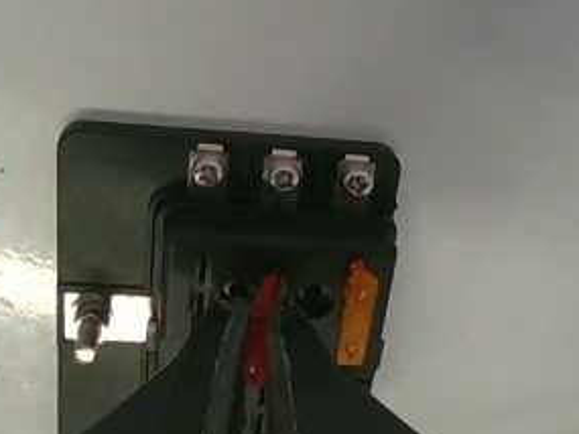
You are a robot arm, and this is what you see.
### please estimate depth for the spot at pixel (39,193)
16.5 cm.

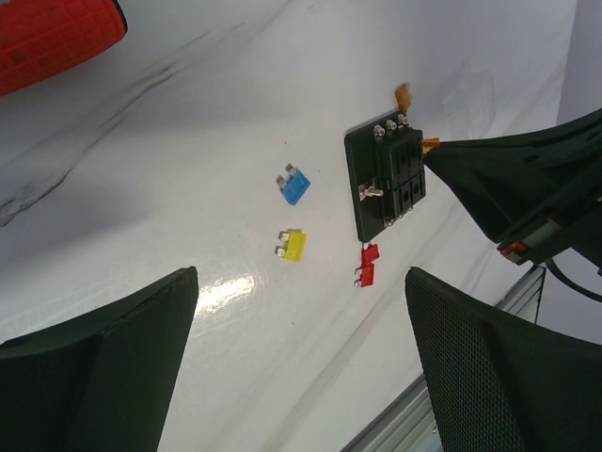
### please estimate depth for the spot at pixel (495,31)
37.6 cm.

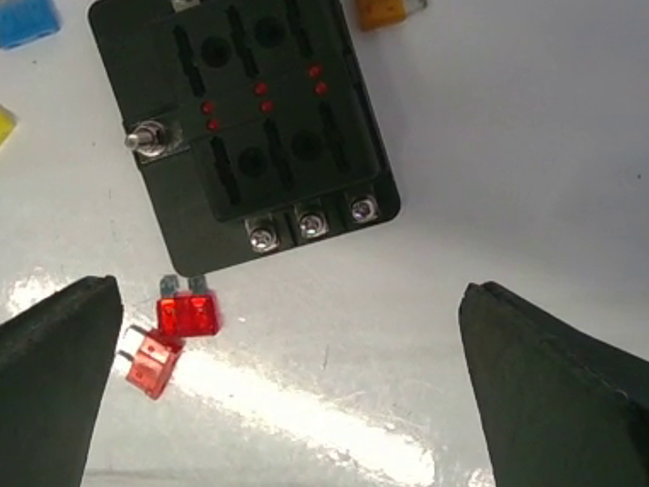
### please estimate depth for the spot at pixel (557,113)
18.1 cm.

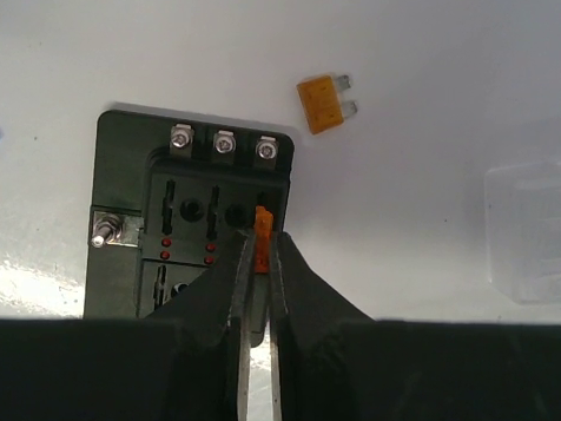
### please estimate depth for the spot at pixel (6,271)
17.6 cm.

